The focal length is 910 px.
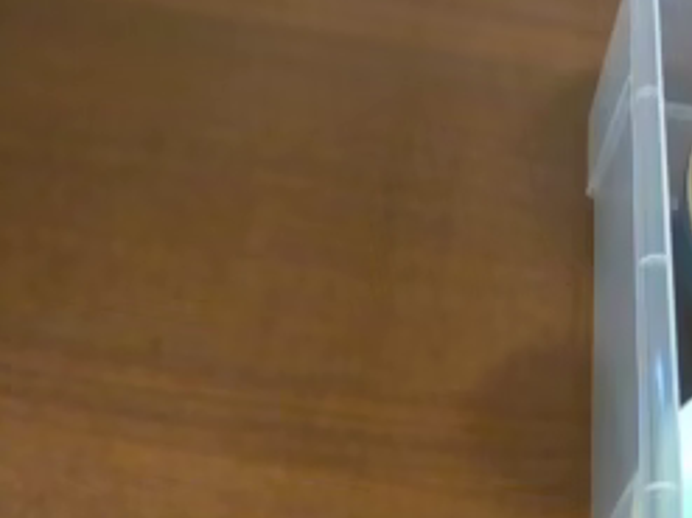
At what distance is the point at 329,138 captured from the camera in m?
0.501

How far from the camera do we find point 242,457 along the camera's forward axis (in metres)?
0.390

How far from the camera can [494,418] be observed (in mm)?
409

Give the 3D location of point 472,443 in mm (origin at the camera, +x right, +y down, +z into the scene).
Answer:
(56, 82, 402)

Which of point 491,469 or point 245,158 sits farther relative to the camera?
point 245,158

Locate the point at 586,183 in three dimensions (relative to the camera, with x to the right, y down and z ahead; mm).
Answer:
(133, -41, 497)

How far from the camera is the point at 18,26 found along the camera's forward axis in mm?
532

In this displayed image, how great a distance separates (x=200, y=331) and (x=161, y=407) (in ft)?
0.136

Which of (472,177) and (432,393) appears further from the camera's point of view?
(472,177)

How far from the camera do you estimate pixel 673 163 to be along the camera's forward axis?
0.504 m

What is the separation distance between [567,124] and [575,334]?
0.142 meters

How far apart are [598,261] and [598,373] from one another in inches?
2.63

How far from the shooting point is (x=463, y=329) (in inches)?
17.17

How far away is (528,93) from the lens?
53.2cm

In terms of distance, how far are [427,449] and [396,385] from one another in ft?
0.111

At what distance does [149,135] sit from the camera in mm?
491

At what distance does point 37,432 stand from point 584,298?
26.3 centimetres

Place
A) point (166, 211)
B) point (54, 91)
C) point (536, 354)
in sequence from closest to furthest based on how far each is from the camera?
1. point (536, 354)
2. point (166, 211)
3. point (54, 91)

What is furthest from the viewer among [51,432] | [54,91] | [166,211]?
[54,91]

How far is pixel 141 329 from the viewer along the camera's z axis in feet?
1.388

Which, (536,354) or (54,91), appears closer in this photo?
(536,354)

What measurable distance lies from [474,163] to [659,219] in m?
0.194

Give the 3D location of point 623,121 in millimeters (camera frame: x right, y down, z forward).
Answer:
(128, -63, 415)
